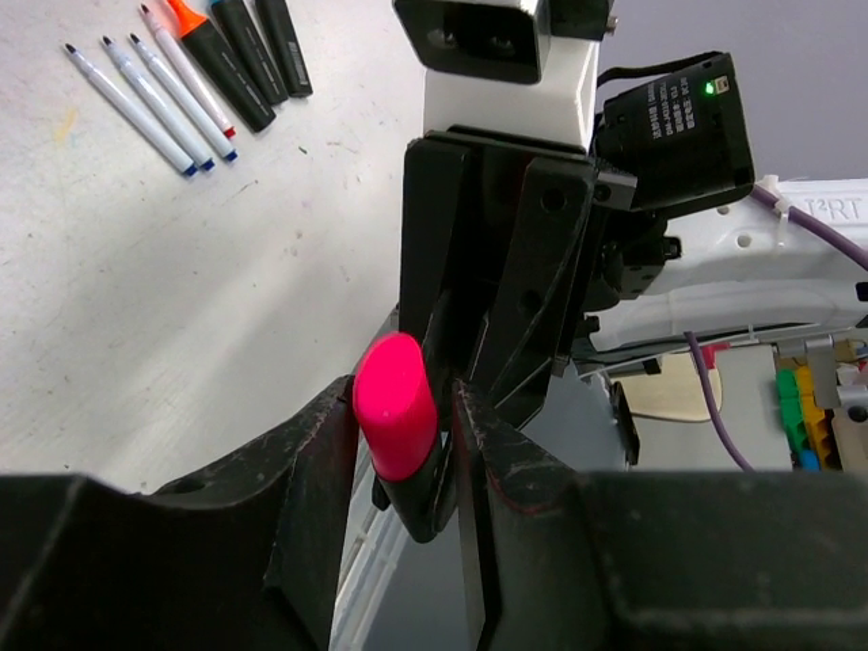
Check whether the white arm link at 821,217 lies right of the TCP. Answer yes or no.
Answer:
yes
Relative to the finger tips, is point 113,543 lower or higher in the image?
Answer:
In the image, point 113,543 appears lower than the finger tips.
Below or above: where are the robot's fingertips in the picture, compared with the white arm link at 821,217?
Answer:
In the picture, the robot's fingertips are below the white arm link at 821,217.
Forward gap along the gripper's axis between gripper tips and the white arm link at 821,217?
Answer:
About 16.2cm along the axis.
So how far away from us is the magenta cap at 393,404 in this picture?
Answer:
The magenta cap at 393,404 sits about 12.2cm away.
